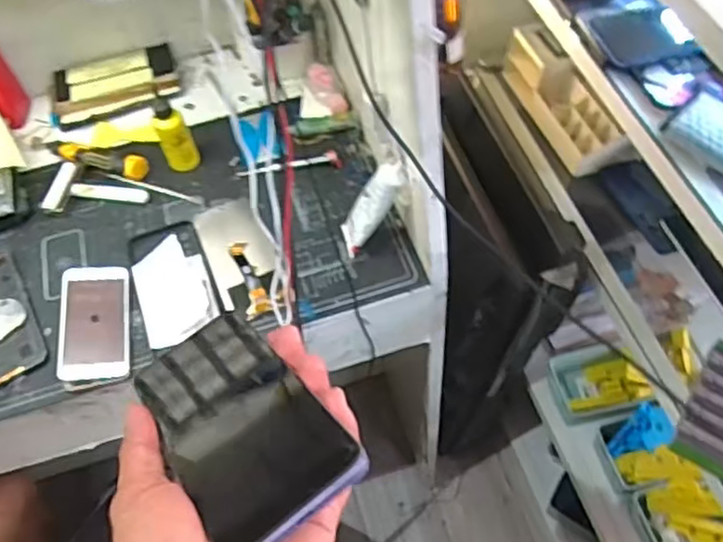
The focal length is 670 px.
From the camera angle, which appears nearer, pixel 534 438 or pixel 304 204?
pixel 304 204

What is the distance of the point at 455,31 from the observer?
560 millimetres

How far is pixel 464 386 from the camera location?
118.0cm

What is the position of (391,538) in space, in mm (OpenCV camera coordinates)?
(59, 522, 1297)

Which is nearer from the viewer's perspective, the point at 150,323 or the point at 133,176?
the point at 150,323

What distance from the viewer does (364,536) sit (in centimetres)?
130.2

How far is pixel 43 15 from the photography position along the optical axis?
875 millimetres

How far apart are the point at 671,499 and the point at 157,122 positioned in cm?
85.8

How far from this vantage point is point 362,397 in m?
1.407

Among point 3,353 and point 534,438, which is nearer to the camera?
point 3,353

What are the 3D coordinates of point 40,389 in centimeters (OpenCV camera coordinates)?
(-32.8, 12.1, 67.9)

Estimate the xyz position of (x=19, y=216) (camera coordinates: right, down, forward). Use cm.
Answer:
(-40.6, -6.5, 79.1)

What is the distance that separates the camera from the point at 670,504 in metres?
0.948

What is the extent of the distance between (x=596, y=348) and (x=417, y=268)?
52.3 centimetres

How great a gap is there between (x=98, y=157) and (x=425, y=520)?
919 mm

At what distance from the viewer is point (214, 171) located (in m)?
0.815

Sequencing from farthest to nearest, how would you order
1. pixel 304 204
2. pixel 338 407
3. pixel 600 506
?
pixel 600 506
pixel 304 204
pixel 338 407

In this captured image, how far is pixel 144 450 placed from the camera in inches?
12.90

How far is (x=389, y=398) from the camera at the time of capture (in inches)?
55.72

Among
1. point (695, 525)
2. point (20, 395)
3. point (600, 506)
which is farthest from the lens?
point (600, 506)

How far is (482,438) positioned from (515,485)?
0.109m

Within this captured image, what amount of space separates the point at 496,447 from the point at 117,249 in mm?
929

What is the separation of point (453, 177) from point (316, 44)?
0.875ft
